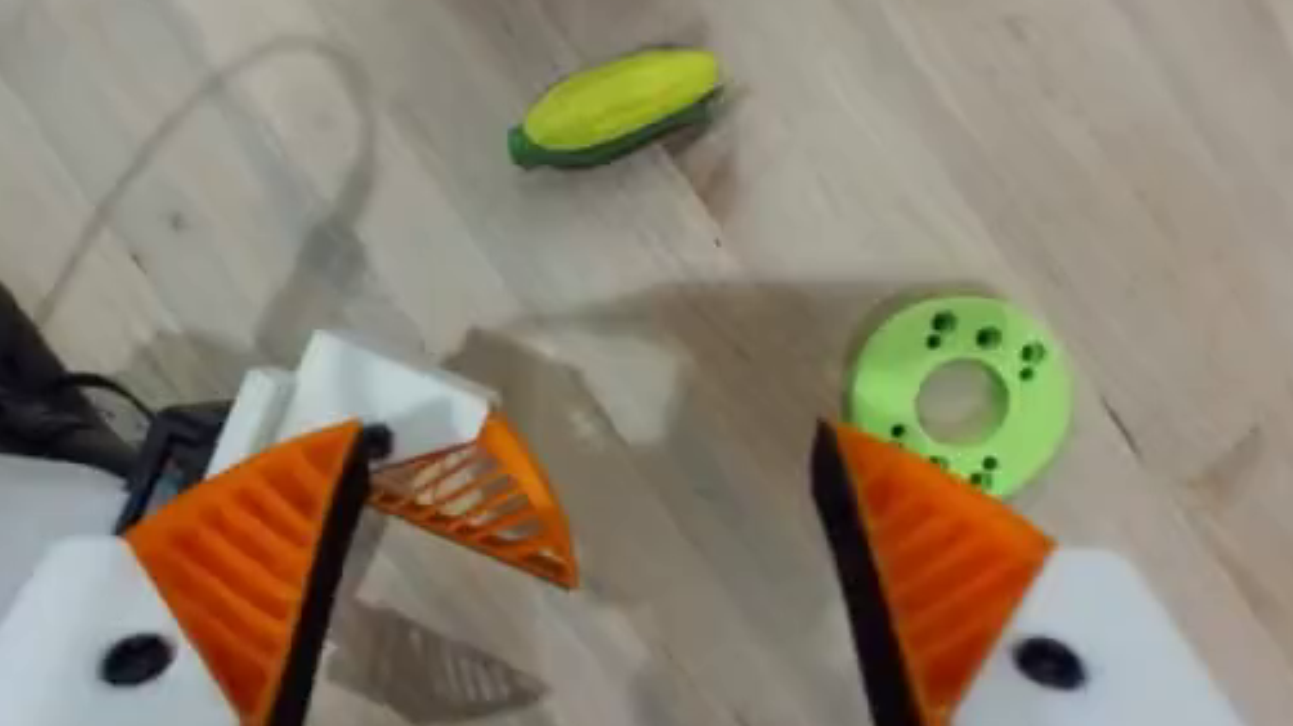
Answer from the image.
Physically, the vegetable is about 95mm in length.
The real width of the vegetable is roughly 38mm.
The camera's distance to the lime-green disc comes out to 413mm.
